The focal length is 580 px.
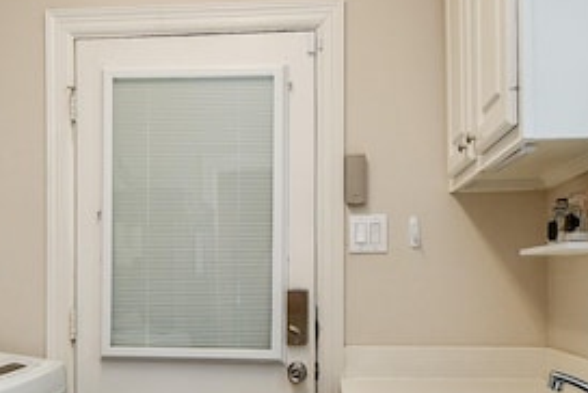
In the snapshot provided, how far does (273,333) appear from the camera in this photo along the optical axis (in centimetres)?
187

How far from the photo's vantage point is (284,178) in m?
1.96

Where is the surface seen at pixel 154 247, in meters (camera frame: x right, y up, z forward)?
(-0.47, -0.18, 1.96)

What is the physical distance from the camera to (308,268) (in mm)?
1911

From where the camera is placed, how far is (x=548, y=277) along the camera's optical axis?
6.17ft

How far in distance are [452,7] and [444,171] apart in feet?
1.60

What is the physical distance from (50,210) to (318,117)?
3.17 feet

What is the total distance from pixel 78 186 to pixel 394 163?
1.08m

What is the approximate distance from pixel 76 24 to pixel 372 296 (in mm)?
1376

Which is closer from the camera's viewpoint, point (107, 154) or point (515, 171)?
point (515, 171)

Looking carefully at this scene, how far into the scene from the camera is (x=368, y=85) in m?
2.01

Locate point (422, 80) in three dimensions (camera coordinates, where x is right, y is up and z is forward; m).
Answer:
(0.42, 0.36, 2.01)

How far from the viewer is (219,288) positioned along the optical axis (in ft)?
6.29

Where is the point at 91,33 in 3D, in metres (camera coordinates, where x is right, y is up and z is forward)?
(-0.69, 0.54, 2.11)

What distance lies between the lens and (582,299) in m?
1.62

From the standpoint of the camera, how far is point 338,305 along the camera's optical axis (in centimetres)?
188

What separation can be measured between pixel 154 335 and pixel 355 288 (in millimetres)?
696

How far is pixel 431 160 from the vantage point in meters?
1.96

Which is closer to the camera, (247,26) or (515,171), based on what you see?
(515,171)

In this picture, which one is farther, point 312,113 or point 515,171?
point 312,113

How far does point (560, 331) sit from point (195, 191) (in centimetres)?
126
